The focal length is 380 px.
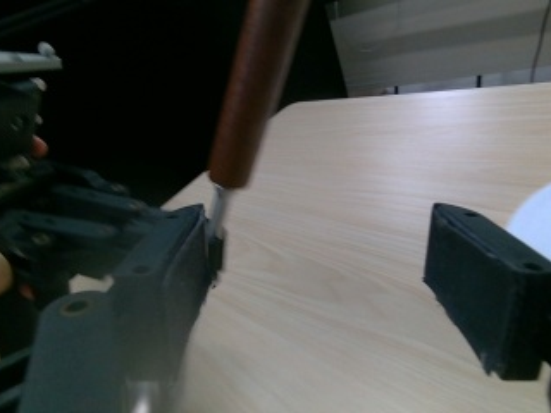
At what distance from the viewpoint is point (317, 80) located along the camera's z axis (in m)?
1.45

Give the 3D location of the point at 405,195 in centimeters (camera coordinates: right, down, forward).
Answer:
(12.8, -1.1, 36.6)

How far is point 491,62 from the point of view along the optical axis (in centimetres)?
140.0

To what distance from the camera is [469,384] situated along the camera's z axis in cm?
20.6

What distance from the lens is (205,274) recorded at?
0.10 metres

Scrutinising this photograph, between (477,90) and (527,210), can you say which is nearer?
(527,210)

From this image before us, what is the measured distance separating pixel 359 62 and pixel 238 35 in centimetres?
59.4

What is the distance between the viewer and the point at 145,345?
70 millimetres

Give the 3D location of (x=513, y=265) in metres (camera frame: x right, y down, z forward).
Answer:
(0.044, 0.011, 0.068)

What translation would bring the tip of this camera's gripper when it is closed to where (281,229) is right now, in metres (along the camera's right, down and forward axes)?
(-0.004, 0.019, 0.293)

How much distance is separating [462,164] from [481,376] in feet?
0.73

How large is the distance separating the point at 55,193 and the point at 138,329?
133 mm

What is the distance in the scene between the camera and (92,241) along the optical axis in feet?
0.50

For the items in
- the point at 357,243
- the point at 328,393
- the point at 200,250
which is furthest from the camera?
the point at 357,243

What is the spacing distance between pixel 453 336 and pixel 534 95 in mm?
333

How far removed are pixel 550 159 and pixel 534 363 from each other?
0.33m

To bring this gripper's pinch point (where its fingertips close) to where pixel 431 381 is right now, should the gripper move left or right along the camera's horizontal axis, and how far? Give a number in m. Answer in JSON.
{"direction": "right", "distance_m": 0.080}

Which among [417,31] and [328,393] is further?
[417,31]

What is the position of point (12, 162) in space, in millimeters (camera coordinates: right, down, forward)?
(-120, -20, 173)

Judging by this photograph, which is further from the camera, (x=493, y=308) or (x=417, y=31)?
(x=417, y=31)

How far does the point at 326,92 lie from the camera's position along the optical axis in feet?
4.81

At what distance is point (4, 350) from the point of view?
0.566 ft

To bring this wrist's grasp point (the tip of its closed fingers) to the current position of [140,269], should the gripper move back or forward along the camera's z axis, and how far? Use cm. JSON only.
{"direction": "back", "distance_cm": 4.1}

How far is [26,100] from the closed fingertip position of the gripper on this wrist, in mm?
145

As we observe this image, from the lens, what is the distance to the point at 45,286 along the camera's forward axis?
15.4 centimetres

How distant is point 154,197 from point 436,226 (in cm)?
148.2

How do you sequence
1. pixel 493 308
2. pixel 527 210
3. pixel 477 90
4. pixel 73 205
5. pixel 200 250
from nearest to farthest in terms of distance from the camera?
1. pixel 493 308
2. pixel 200 250
3. pixel 73 205
4. pixel 527 210
5. pixel 477 90
